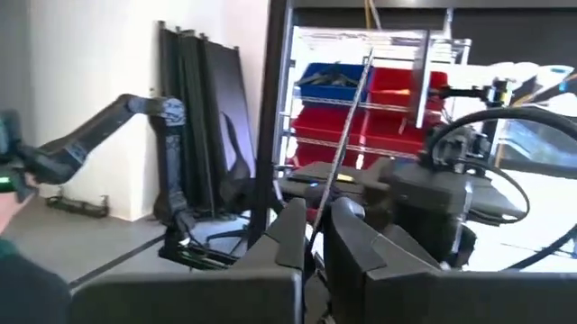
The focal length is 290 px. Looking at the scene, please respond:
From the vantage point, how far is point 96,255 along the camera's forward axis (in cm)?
210.1

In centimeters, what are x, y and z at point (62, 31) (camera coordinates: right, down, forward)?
(-214.1, -124.1, 273.2)

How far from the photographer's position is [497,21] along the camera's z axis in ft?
7.191

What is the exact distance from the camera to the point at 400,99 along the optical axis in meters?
2.347

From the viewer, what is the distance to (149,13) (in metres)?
2.734

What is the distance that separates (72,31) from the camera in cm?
271.2

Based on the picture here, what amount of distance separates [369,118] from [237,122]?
4.351 feet

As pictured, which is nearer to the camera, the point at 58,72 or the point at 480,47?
the point at 480,47

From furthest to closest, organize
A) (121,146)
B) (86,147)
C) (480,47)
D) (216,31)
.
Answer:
(216,31), (121,146), (480,47), (86,147)

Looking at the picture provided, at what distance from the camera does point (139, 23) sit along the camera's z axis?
2686mm

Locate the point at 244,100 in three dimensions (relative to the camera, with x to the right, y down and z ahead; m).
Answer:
(-0.482, -0.668, 3.148)

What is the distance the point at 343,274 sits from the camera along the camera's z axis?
0.268 ft

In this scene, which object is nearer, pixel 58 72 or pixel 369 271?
pixel 369 271

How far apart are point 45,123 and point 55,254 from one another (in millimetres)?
1562

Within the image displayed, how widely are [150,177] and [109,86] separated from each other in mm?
925

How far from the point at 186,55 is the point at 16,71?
1.566 meters

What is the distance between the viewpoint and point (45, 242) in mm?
2199
